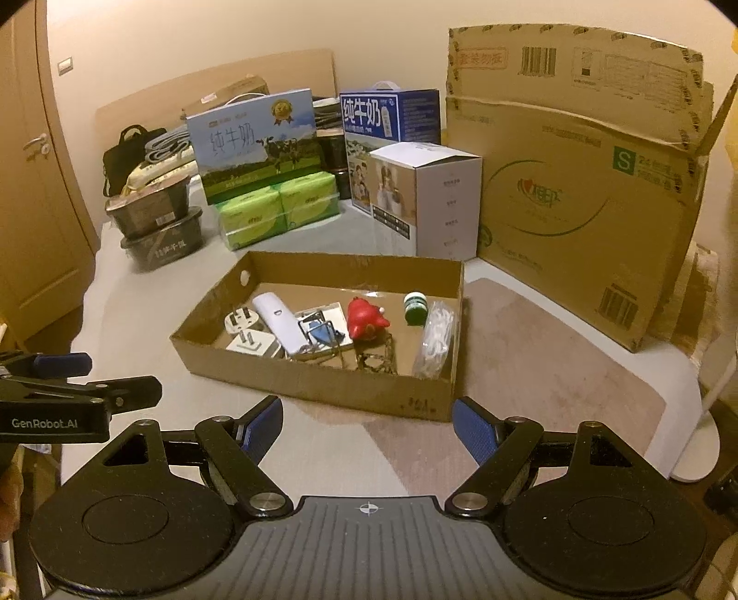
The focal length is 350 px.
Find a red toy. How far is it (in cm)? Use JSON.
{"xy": [365, 319], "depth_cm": 41.3}
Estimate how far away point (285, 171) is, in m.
0.70
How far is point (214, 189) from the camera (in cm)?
64.3
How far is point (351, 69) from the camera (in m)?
1.51
